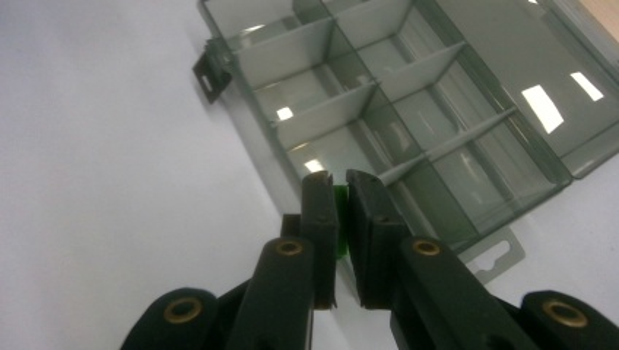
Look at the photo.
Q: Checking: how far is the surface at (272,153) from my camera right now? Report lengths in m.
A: 0.197 m from the camera.
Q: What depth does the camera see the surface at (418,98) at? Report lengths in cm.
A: 21.7 cm.
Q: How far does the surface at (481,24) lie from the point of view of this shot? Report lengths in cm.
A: 23.9 cm, roughly.
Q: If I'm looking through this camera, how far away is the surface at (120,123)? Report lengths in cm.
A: Roughly 19.7 cm from the viewpoint.
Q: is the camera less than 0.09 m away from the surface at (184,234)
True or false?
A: False
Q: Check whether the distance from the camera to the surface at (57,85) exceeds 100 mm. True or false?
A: True
